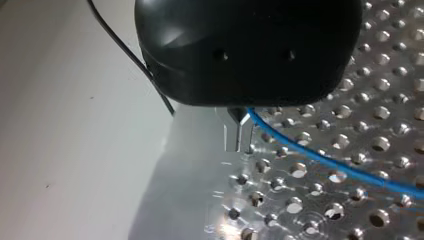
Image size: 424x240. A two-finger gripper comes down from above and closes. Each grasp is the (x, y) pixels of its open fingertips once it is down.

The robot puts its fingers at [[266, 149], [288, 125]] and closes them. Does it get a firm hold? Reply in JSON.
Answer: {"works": true}

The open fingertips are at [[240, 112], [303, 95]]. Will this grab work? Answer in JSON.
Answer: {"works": false, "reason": "misses"}

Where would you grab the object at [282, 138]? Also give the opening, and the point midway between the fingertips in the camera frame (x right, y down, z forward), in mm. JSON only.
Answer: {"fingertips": [[256, 121], [308, 158]], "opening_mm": 40, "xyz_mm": [39, 6, 180]}

